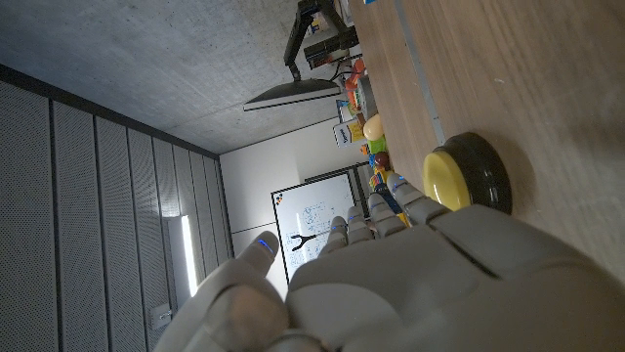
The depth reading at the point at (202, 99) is 159 cm.
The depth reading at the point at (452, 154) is 18 cm.
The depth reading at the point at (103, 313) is 116 cm.
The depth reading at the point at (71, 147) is 122 cm.
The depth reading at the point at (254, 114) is 194 cm.
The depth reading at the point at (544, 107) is 12 cm.
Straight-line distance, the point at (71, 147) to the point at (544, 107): 186 cm.
